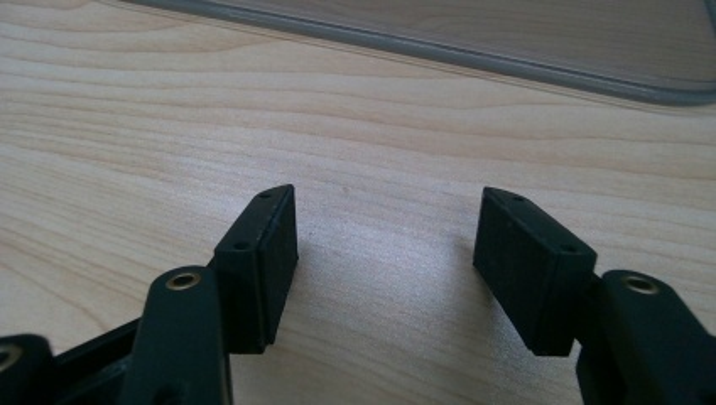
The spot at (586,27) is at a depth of 165 mm.
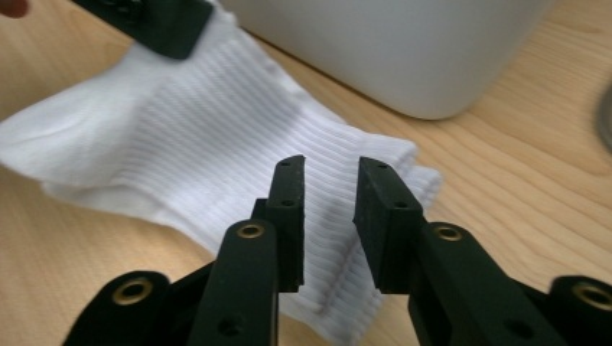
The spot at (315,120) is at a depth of 135 mm.
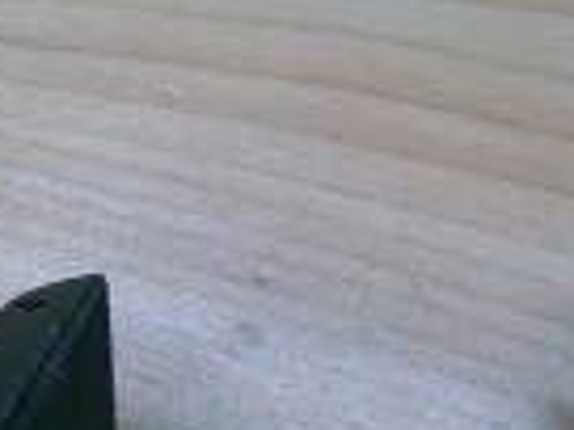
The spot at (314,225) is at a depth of 125 mm.
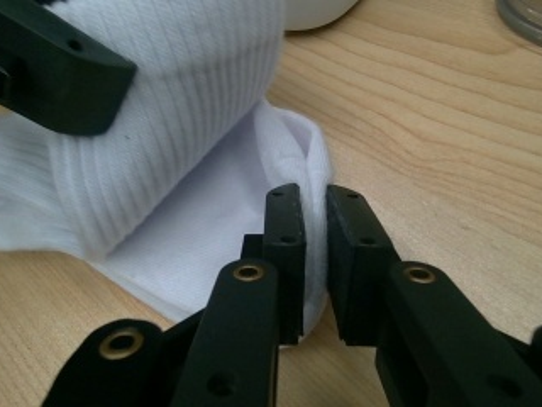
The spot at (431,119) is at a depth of 137 mm.
